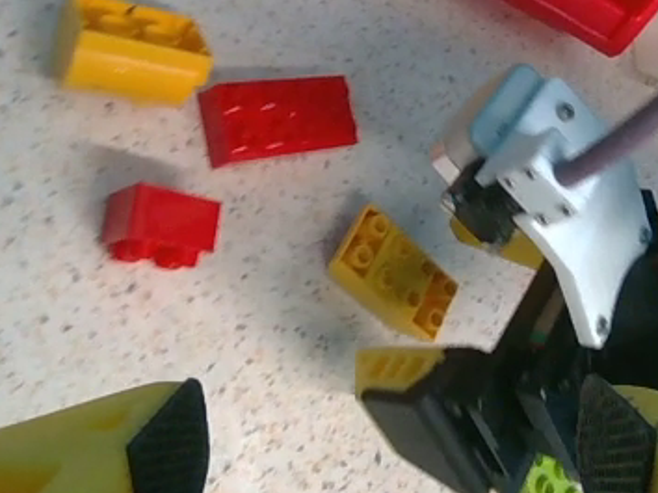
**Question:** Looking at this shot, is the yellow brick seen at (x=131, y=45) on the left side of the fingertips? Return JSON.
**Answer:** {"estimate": true}

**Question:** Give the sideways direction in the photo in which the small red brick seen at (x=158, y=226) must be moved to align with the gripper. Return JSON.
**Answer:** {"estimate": "right"}

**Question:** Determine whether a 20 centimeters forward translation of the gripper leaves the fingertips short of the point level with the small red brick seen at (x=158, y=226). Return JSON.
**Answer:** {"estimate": false}

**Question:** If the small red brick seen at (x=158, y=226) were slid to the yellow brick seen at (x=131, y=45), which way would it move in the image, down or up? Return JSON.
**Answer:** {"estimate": "up"}

